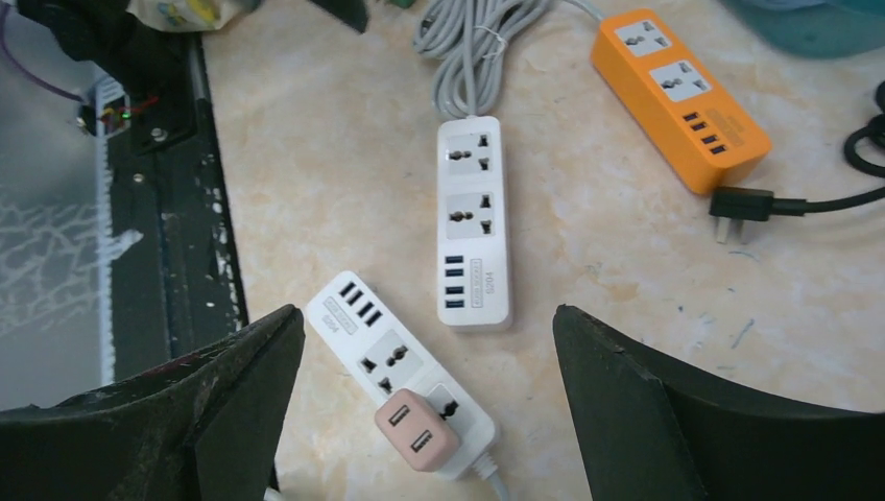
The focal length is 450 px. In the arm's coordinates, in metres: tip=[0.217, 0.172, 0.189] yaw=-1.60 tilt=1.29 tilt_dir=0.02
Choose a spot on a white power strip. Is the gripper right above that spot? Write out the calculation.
White power strip: at (471, 193)
Spot straight below the gripper: (484, 386)
Offset right in the picture ≈ -0.001 m
Offset up in the picture ≈ 0.129 m
Picture right, in the arm's axes = (cos(yaw), sin(yaw)) = (cos(-1.60), sin(-1.60)) = (-0.029, -1.000)
Picture up, in the arm's axes = (-sin(yaw), cos(yaw)) = (1.000, -0.029)
Move = offset right × picture right + offset up × picture up = -0.001 × (-0.029, -1.000) + 0.129 × (1.000, -0.029) = (0.129, -0.003) m
New position = tip + move = (0.217, 0.172) + (0.129, -0.003) = (0.346, 0.169) m
Length of the move = √(0.129² + (-0.003)²) = 0.129 m
Lined up (within 0.02 m)? 0.129 ≥ 0.02, so no
